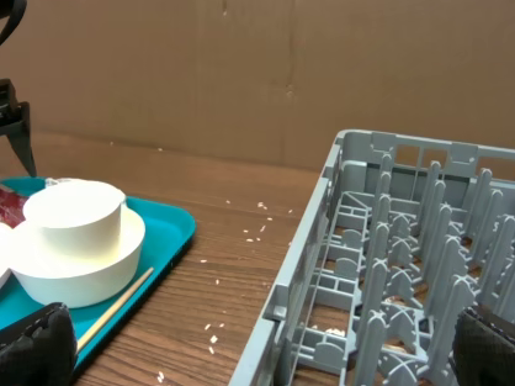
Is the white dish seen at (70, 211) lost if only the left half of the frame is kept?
no
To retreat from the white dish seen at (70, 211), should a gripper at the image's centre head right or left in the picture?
right
